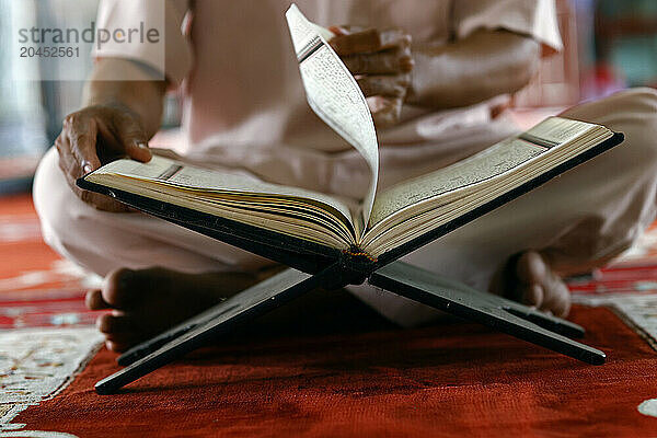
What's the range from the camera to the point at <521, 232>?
93.1 centimeters
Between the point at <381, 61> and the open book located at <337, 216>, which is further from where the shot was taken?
the point at <381, 61>
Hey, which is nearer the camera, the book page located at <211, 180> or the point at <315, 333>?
the book page located at <211, 180>
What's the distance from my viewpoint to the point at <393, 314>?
93.9 centimeters
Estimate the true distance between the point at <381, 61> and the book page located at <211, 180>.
16.9 centimeters
